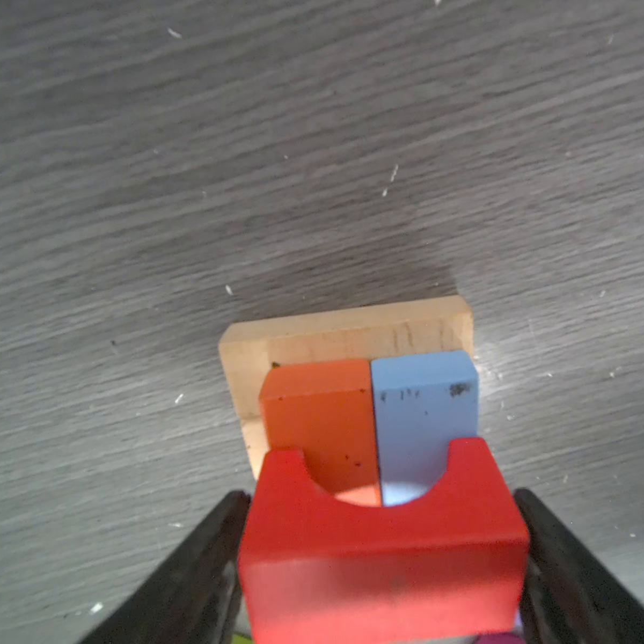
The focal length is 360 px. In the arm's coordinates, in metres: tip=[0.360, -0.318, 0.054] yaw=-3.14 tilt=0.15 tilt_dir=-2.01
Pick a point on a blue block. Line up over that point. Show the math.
Blue block: pixel (425, 401)
Where the gripper would land: (370, 517)
Error right in the picture ≈ 0.016 m
Error up in the picture ≈ 0.026 m
Picture right, in the arm's axes = (cos(yaw), sin(yaw)) = (cos(-3.14), sin(-3.14)) = (-1.000, -0.002)
Picture up, in the arm's axes = (-sin(yaw), cos(yaw)) = (0.002, -1.000)
Move = error right × picture right + error up × picture up = 0.016 × (-1.000, -0.002) + 0.026 × (0.002, -1.000) = (-0.016, -0.026) m
New position = tip + move = (0.360, -0.318) + (-0.016, -0.026) = (0.344, -0.344) m
Distance to move = √((-0.016)² + (-0.026)²) = 0.031 m
Lined up before the move (within 0.02 m)? 0.031 ≥ 0.02, so no
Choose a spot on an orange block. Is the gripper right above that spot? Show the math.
Orange block: pixel (322, 413)
Where the gripper would land: (370, 517)
Error right in the picture ≈ -0.012 m
Error up in the picture ≈ 0.023 m
Picture right, in the arm's axes = (cos(yaw), sin(yaw)) = (cos(-3.14), sin(-3.14)) = (-1.000, -0.002)
Picture up, in the arm's axes = (-sin(yaw), cos(yaw)) = (0.002, -1.000)
Move = error right × picture right + error up × picture up = -0.012 × (-1.000, -0.002) + 0.023 × (0.002, -1.000) = (0.012, -0.023) m
New position = tip + move = (0.360, -0.318) + (0.012, -0.023) = (0.372, -0.341) m
Distance to move = √(0.012² + (-0.023)²) = 0.026 m
Lined up (within 0.02 m)? 0.026 ≥ 0.02, so no
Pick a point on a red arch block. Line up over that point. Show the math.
Red arch block: pixel (383, 547)
Where the gripper would land: (370, 517)
Error right in the picture ≈ 0.002 m
Error up in the picture ≈ 0.012 m (as if seen from straight overhead; perspective puts the point's pixel below the landing spot)
Picture right, in the arm's axes = (cos(yaw), sin(yaw)) = (cos(-3.14), sin(-3.14)) = (-1.000, -0.002)
Picture up, in the arm's axes = (-sin(yaw), cos(yaw)) = (0.002, -1.000)
Move = error right × picture right + error up × picture up = 0.002 × (-1.000, -0.002) + 0.012 × (0.002, -1.000) = (-0.002, -0.012) m
New position = tip + move = (0.360, -0.318) + (-0.002, -0.012) = (0.358, -0.330) m
Distance to move = √((-0.002)² + (-0.012)²) = 0.012 m
Lined up before the move (within 0.02 m)? 0.012 < 0.02, so yes
